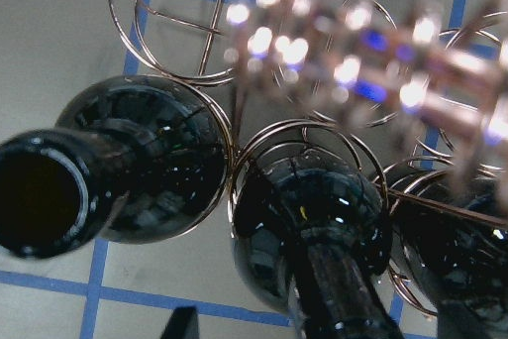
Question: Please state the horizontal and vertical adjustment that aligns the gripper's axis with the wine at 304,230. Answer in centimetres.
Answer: Left by 0.3 cm; up by 2.7 cm.

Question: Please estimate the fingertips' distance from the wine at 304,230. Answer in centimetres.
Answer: 3.2 cm.

